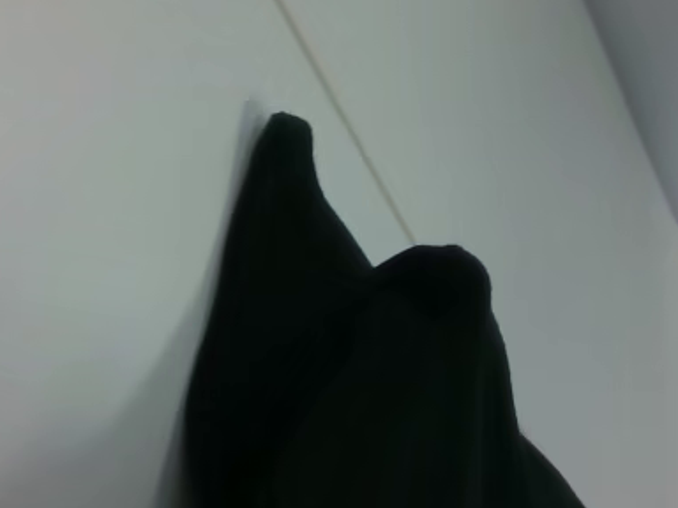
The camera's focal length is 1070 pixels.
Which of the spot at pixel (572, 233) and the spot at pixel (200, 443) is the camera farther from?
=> spot at pixel (572, 233)
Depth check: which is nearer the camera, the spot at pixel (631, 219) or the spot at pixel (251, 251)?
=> spot at pixel (251, 251)
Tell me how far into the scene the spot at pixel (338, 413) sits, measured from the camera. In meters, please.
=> 0.251
